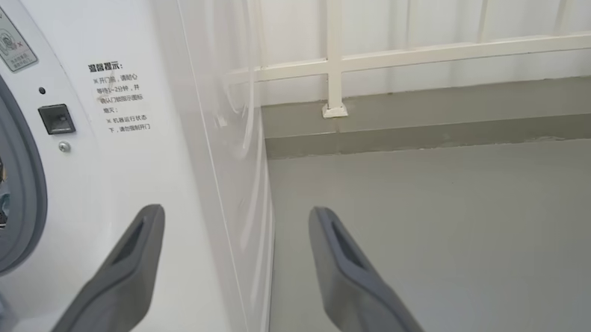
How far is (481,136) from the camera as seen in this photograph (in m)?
0.988

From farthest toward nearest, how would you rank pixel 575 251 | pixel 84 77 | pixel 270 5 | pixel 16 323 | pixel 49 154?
pixel 270 5, pixel 575 251, pixel 16 323, pixel 49 154, pixel 84 77

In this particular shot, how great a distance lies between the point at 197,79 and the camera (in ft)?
0.821

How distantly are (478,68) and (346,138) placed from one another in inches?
16.57

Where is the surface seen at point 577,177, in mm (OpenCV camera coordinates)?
(582, 24, 857)

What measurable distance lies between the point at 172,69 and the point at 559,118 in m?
1.024

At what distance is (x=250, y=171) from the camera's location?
1.562 feet

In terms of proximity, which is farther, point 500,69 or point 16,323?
point 500,69

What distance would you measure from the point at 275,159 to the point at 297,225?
0.915 feet

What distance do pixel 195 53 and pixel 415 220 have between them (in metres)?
0.645

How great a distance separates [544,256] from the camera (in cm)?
68.5

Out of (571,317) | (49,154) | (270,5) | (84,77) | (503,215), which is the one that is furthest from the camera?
(270,5)

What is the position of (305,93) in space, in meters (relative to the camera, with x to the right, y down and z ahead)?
(0.031, -0.209, 1.074)

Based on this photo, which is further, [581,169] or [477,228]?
[581,169]

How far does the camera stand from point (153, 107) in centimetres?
20.8

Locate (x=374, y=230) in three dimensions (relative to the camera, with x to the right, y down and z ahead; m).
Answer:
(0.154, 0.128, 0.767)

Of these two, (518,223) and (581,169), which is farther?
(581,169)

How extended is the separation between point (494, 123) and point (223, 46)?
83.3cm

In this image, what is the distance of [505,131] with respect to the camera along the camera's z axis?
98.2 cm

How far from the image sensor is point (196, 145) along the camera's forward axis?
24.3 cm

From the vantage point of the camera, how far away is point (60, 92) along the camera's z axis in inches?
8.65

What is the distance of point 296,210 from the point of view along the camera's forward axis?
0.836 m

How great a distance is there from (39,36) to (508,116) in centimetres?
102.3
